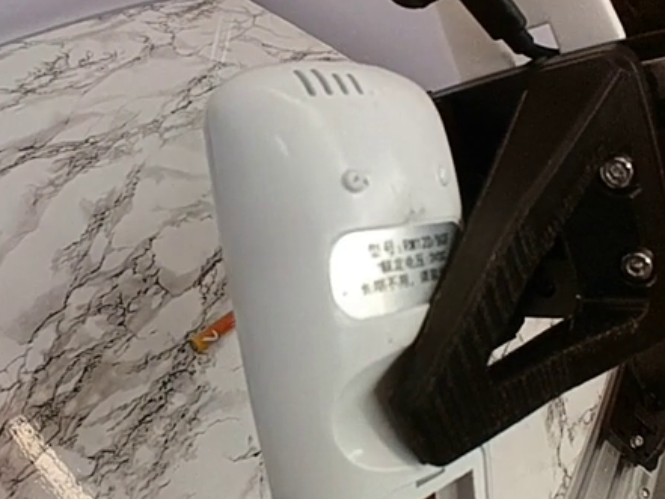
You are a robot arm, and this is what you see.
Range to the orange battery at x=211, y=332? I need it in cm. ~31.8cm.
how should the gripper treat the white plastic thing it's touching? hold it firmly but gently so the plastic doesn't crack or slip out.
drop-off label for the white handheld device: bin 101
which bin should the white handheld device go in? it should go in bin 101.
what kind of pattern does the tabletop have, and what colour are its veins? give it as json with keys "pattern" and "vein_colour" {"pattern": "marble", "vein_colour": "dark grey"}
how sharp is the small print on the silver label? a bit blurry
